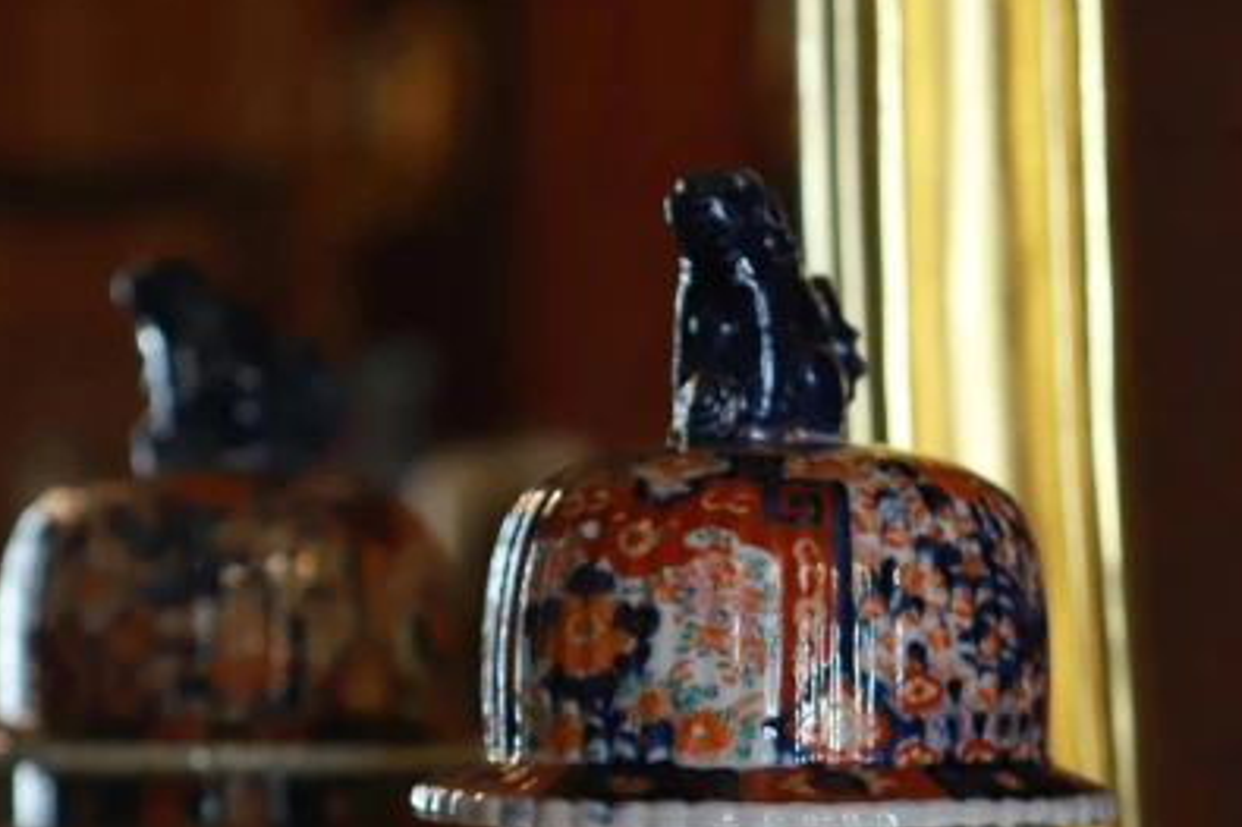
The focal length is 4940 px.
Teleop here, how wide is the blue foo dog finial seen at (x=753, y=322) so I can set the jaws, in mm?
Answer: roughly 36 millimetres
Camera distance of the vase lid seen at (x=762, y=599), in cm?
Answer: roughly 102 centimetres
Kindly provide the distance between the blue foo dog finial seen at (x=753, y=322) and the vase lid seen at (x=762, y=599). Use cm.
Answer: roughly 7 centimetres
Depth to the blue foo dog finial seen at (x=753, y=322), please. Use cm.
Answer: roughly 106 centimetres
